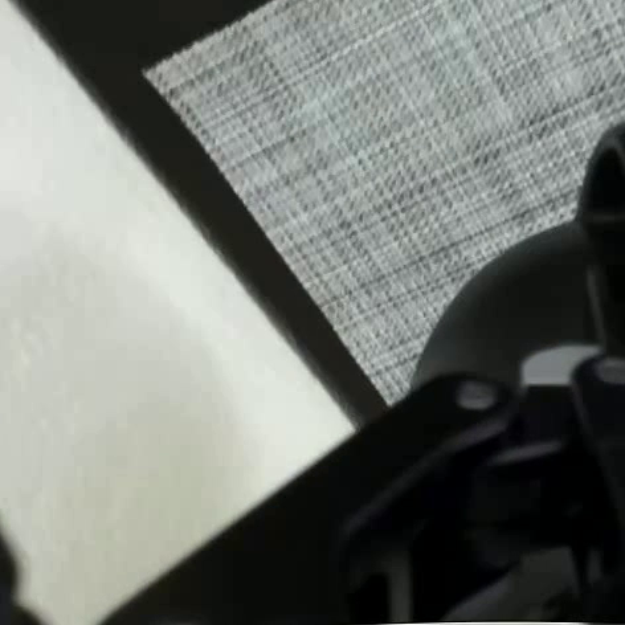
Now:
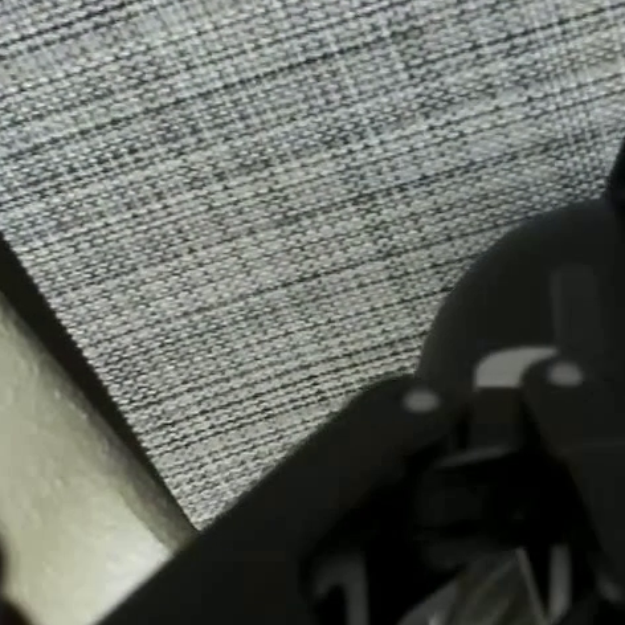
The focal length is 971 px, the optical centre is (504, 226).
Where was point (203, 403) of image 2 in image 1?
hidden
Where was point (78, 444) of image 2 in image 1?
hidden
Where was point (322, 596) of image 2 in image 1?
on the gripper
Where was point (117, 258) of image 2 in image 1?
hidden
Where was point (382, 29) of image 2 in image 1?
out of view
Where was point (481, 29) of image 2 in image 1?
out of view
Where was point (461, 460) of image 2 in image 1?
on the gripper
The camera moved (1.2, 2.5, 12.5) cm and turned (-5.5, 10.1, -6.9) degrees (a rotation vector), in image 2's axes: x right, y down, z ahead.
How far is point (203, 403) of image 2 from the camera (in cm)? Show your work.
Match in image 1: hidden, so can't triangulate
Depth ≈ 28.3 cm
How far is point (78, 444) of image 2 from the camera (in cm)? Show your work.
Match in image 1: hidden, so can't triangulate
Depth ≈ 28.9 cm
